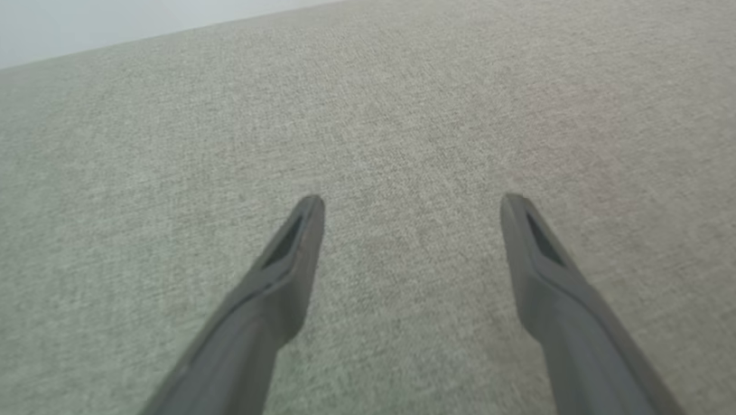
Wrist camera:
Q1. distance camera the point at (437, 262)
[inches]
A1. The range from the camera to the point at (437, 262) is 4.9in.

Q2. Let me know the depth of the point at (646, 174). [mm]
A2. From the viewpoint of this photo, the point at (646, 174) is 138mm away.

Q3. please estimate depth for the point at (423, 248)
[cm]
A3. The depth of the point at (423, 248) is 12.8cm.

